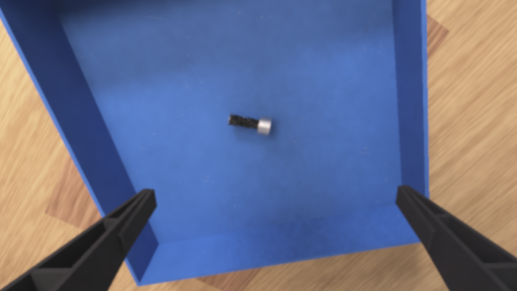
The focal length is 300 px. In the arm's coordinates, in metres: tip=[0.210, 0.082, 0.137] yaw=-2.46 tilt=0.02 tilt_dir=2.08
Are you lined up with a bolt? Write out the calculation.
Bolt: at (252, 123)
Where the gripper would land: (275, 113)
Gap right in the picture ≈ -0.017 m
Gap up in the picture ≈ -0.004 m
Picture right, in the arm's axes = (cos(yaw), sin(yaw)) = (cos(-2.46), sin(-2.46)) = (-0.777, -0.630)
Picture up, in the arm's axes = (-sin(yaw), cos(yaw)) = (0.630, -0.777)
Move = gap right × picture right + gap up × picture up = -0.017 × (-0.777, -0.630) + (-0.004) × (0.630, -0.777) = (0.011, 0.014) m
New position = tip + move = (0.210, 0.082) + (0.011, 0.014) = (0.221, 0.096) m
Distance to move = √(0.011² + 0.014²) = 0.018 m
Lined up (within 0.02 m)? 0.018 < 0.02, so yes
